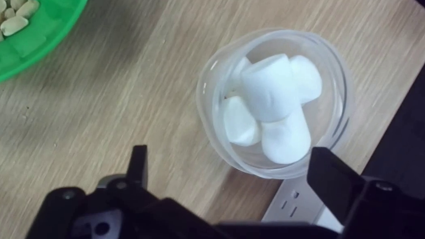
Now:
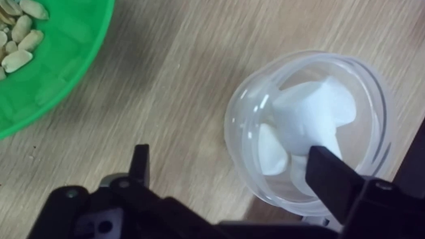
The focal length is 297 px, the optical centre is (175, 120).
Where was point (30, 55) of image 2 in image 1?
[26, 21]
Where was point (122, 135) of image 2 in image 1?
[109, 102]
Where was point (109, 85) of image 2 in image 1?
[99, 55]
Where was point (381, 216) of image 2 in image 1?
on the gripper
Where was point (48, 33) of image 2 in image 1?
[44, 3]
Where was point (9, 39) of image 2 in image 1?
[8, 6]
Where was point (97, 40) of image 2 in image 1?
[80, 3]
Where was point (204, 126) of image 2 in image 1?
[185, 99]
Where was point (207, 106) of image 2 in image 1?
[189, 80]
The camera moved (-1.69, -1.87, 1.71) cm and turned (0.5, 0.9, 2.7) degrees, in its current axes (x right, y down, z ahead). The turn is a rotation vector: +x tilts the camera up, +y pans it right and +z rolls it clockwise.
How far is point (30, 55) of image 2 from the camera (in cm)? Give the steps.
In image 1: (26, 21)
Lens distortion: small
Corrected for the turn = (26, 21) rotated by (-0.5, -0.9, -2.7) degrees = (16, 30)
Disparity in y = 30 − 55 = -25 px
Pixels from centre = 30 − 120 = -90 px
Depth = (focal length × move down − pixels from centre × move ahead) / disparity = (297 × (-1.87) − (-90) × 1.71) / (-25) = (-555.39 − (-153.9)) / (-25) = -401.49 / (-25) = 16.1 cm
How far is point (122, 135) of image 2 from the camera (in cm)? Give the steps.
In image 1: (109, 102)
Lens distortion: small
Corrected for the turn = (109, 102) rotated by (-0.5, -0.9, -2.7) degrees = (103, 108)
Disparity in y = 108 − 135 = -27 px
Pixels from centre = 108 − 120 = -12 px
Depth = (focal length × move down − pixels from centre × move ahead) / disparity = (297 × (-1.87) − (-12) × 1.71) / (-27) = (-555.39 − (-20.52)) / (-27) = -534.87 / (-27) = 19.8 cm
